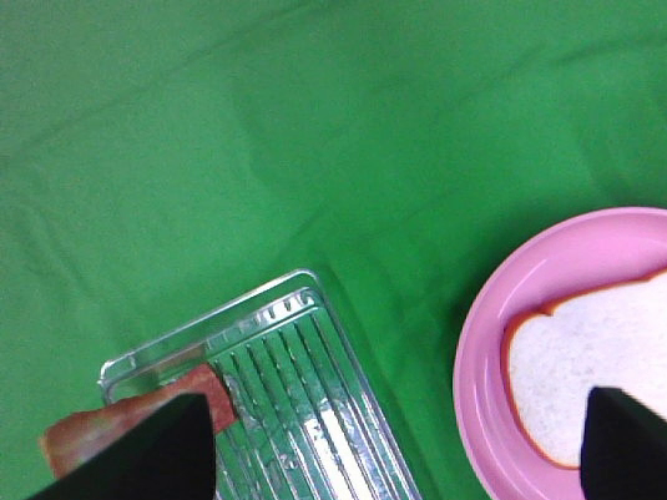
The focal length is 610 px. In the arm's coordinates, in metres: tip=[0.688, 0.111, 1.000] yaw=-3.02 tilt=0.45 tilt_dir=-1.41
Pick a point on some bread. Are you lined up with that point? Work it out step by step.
Bread: at (646, 337)
Going straight down, the gripper lands at: (394, 358)
Offset right in the picture: about 0.146 m
Offset up in the picture: about 0.017 m
Picture right, in the arm's axes = (cos(yaw), sin(yaw)) = (cos(-3.02), sin(-3.02)) = (-0.993, -0.121)
Picture up, in the arm's axes = (-sin(yaw), cos(yaw)) = (0.121, -0.993)
Move = offset right * picture right + offset up * picture up = 0.146 * (-0.993, -0.121) + 0.017 * (0.121, -0.993) = (-0.143, -0.035) m
New position = tip + move = (0.688, 0.111) + (-0.143, -0.035) = (0.545, 0.076) m
Length of the move = sqrt((-0.143)^2 + (-0.035)^2) = 0.147 m
Lined up (within 0.02 m)? 0.147 >= 0.02, so no
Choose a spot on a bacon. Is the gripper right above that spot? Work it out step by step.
Bacon: at (81, 435)
Going straight down, the gripper lands at: (394, 358)
Offset right in the picture: about -0.156 m
Offset up in the picture: about -0.037 m
Picture right, in the arm's axes = (cos(yaw), sin(yaw)) = (cos(-3.02), sin(-3.02)) = (-0.993, -0.121)
Picture up, in the arm's axes = (-sin(yaw), cos(yaw)) = (0.121, -0.993)
Move = offset right * picture right + offset up * picture up = -0.156 * (-0.993, -0.121) + (-0.037) * (0.121, -0.993) = (0.150, 0.056) m
New position = tip + move = (0.688, 0.111) + (0.150, 0.056) = (0.838, 0.167) m
Length of the move = sqrt(0.150^2 + 0.056^2) = 0.160 m
Lined up (within 0.02 m)? 0.160 >= 0.02, so no
